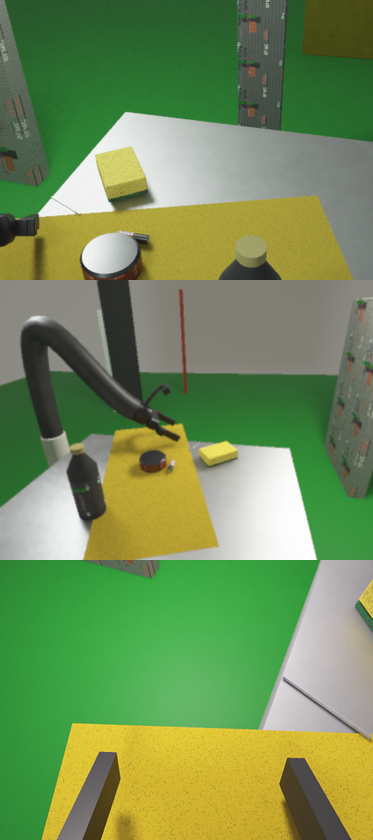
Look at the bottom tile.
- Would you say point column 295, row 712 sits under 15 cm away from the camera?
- no
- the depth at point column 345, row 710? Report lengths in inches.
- approx. 7.4 in
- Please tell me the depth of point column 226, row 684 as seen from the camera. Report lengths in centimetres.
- approx. 111.0 cm
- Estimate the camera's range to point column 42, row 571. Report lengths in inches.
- approx. 61.5 in
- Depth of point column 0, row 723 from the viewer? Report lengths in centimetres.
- approx. 113.7 cm
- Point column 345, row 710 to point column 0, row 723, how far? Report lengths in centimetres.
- approx. 137.3 cm
